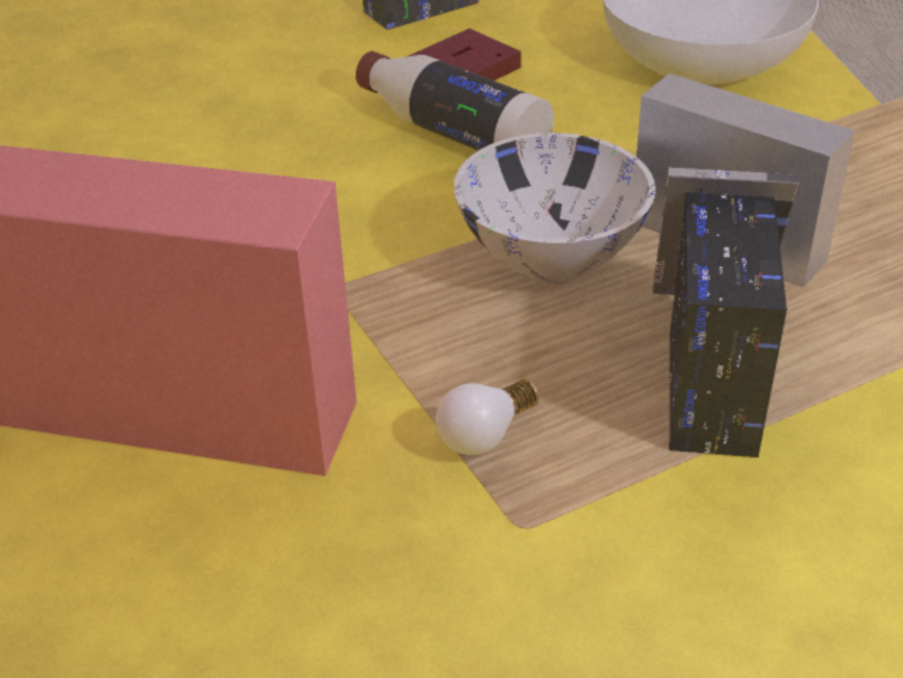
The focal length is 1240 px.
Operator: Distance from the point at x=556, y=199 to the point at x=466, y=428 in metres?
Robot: 0.234
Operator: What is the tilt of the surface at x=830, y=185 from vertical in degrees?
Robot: 1
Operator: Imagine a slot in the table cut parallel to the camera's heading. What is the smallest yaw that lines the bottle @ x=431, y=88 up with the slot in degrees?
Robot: 49
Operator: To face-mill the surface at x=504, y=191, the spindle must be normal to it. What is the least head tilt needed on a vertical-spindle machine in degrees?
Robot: 57
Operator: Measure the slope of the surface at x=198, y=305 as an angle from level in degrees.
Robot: 90
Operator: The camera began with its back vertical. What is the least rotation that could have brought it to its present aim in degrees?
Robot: 40
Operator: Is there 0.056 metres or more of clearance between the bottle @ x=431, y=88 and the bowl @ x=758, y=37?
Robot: Yes
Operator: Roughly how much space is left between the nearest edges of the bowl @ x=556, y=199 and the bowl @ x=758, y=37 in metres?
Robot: 0.159
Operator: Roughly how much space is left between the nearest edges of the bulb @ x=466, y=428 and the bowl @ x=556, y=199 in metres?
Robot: 0.087
